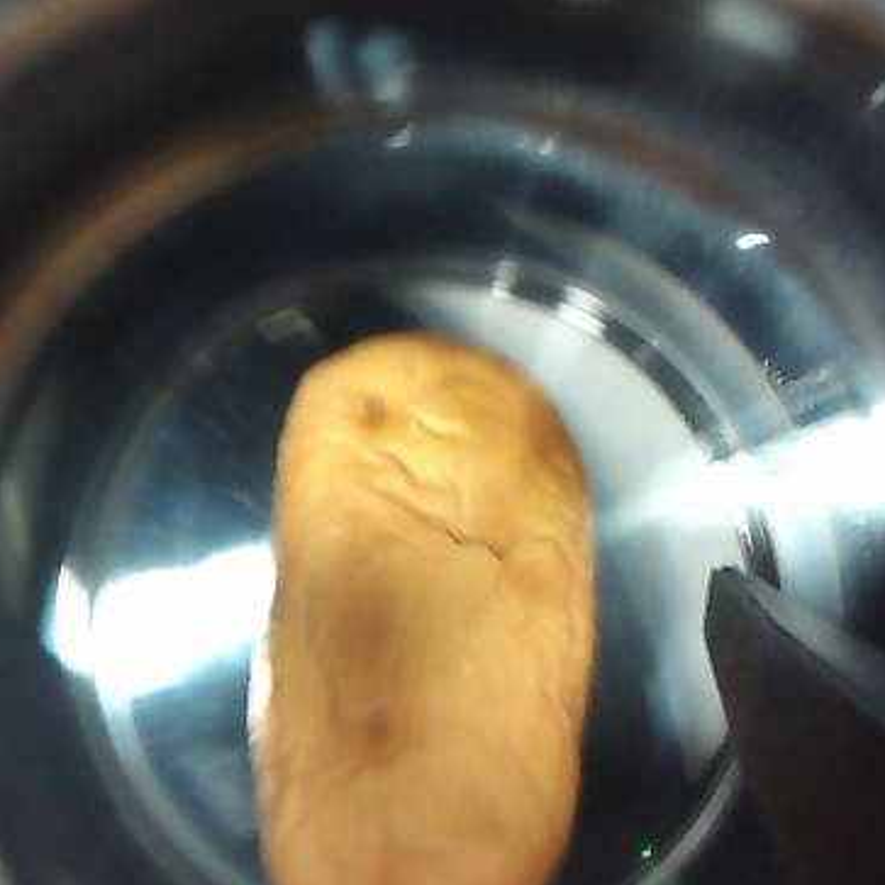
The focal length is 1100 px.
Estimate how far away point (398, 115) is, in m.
0.20
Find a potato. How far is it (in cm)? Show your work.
Pixel: (427, 620)
Edge pixels: (268, 620), (593, 654)
Apparent span = √((593 - 268)² + (654 - 620)²) = 327 px
True span ≈ 4.5 cm
Depth = focal length × true span / apparent span = 1100 × 4.5 / 327 = 15.1 cm
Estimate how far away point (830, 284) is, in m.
0.17
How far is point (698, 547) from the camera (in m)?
0.21
